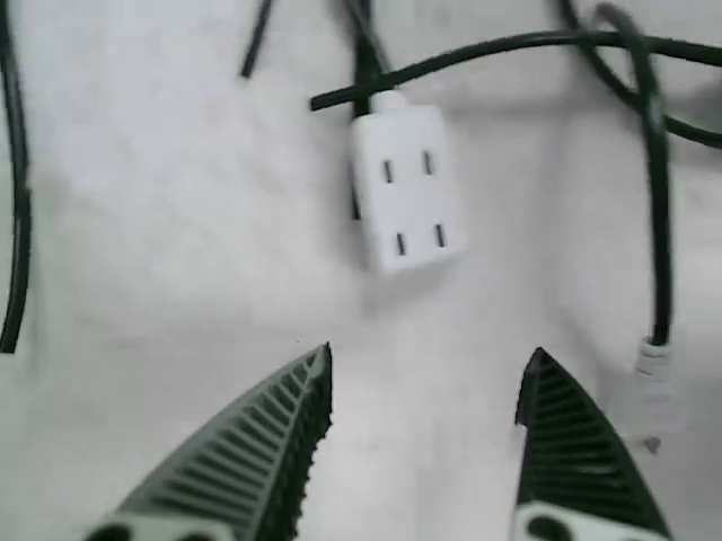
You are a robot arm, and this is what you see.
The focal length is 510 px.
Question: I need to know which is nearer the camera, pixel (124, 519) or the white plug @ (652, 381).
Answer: Pixel (124, 519).

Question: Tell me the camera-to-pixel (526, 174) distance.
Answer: 17.3 cm.

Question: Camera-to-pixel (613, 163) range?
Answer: 17.0 cm.

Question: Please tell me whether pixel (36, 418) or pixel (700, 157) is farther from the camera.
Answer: Pixel (36, 418).

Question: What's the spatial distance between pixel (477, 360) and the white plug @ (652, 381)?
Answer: 6.0 cm.

